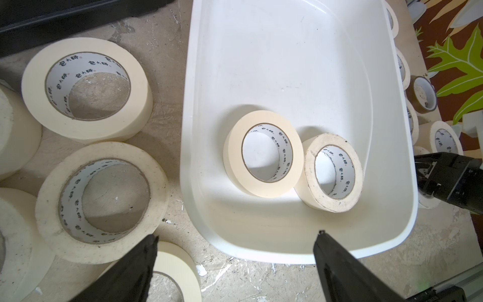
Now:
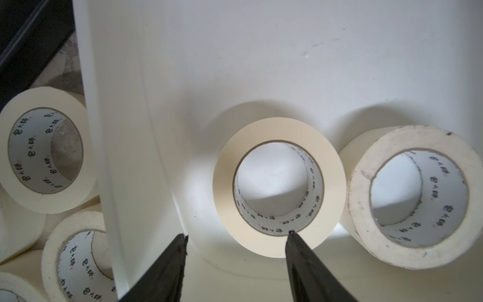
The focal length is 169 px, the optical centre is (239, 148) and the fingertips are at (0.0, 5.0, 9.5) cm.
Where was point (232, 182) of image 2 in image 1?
[242, 142]
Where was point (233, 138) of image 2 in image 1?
[242, 118]
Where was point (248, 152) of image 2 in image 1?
[254, 126]
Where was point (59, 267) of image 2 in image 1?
[65, 190]
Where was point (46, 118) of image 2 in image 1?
[88, 64]
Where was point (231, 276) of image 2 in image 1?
[226, 219]
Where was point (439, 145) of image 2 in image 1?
[342, 145]
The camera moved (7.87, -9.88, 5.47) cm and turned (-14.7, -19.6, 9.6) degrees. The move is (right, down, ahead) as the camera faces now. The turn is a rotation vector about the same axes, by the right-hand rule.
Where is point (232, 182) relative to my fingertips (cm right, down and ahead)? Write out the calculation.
In image 1: (242, 142)
Lens distortion: small
Corrected for the turn = (242, 142) rotated by (14.7, 19.6, -9.6) degrees = (299, 89)
Disparity in y = 89 - 182 = -93 px
Pixels from centre = 89 - 148 = -59 px
Depth = (focal length * move down - pixels from centre * move ahead) / disparity = (169 * (-9.88) - (-59) * 5.47) / (-93) = (-1669.72 - (-322.73)) / (-93) = -1346.99 / (-93) = 14.5 cm
Right of the camera = (x - centre x) * depth / focal length = (232 - 239) * 14.5 / 169 = -0.6 cm
Down from the camera = (y - centre y) * depth / focal length = (182 - 148) * 14.5 / 169 = 2.9 cm
Offset = (right, down, depth) - fingertips = (-0.6, 2.9, 14.5) - (0.0, 5.0, 9.5) = (-0.6, -2.1, 5.0) cm
Between the fingers? no
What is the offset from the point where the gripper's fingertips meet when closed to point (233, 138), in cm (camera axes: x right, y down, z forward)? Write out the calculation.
In image 1: (242, 118)
Lens distortion: small
Corrected for the turn = (242, 118) rotated by (14.7, 19.6, -9.6) degrees = (296, 61)
Disparity in y = 61 - 138 = -77 px
Pixels from centre = 61 - 148 = -87 px
Depth = (focal length * move down - pixels from centre * move ahead) / disparity = (169 * (-9.88) - (-87) * 5.47) / (-77) = (-1669.72 - (-475.89)) / (-77) = -1193.83 / (-77) = 15.5 cm
Right of the camera = (x - centre x) * depth / focal length = (233 - 239) * 15.5 / 169 = -0.6 cm
Down from the camera = (y - centre y) * depth / focal length = (138 - 148) * 15.5 / 169 = -0.9 cm
Offset = (right, down, depth) - fingertips = (-0.6, -0.9, 15.5) - (0.0, 5.0, 9.5) = (-0.6, -5.9, 6.0) cm
Between the fingers? no
